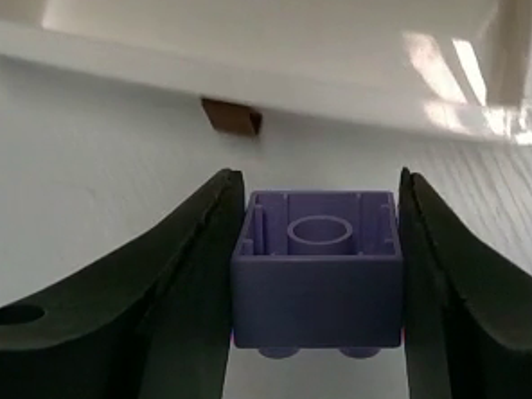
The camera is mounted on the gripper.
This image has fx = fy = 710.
Q1. Ignore everything else; how wide is the purple lego located at x=319, y=268?
A1. around 2.9 centimetres

